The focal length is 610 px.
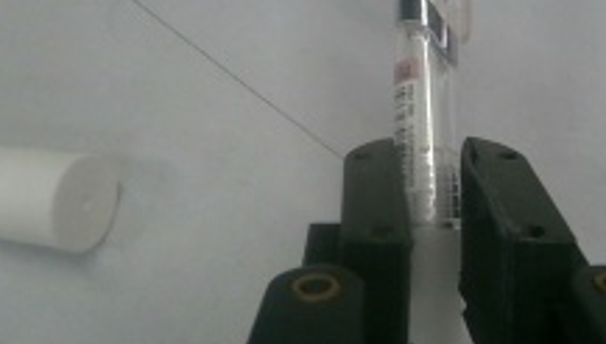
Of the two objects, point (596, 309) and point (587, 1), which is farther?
point (587, 1)

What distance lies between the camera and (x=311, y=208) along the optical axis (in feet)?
0.515

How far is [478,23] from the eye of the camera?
6.44 inches

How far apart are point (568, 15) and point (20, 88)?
0.162 m

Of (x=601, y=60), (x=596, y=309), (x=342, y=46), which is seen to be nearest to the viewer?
(x=596, y=309)

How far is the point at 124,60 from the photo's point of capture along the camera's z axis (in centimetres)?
18.8

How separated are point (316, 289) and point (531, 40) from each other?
116mm

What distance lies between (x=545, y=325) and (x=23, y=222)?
124mm

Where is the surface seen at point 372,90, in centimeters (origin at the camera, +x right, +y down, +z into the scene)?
(1.9, -2.2, 16.4)

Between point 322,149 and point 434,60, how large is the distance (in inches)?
2.82

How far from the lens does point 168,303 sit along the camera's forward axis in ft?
0.517

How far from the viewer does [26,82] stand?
7.61 inches

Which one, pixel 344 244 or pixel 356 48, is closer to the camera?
pixel 344 244

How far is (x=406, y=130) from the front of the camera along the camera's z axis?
94 mm

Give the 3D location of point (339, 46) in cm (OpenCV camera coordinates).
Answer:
(1.1, -3.6, 17.2)

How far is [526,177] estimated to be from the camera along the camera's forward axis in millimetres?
86

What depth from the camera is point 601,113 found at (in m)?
0.147

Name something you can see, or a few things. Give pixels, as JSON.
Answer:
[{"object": "clear pen", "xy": [425, 32]}]
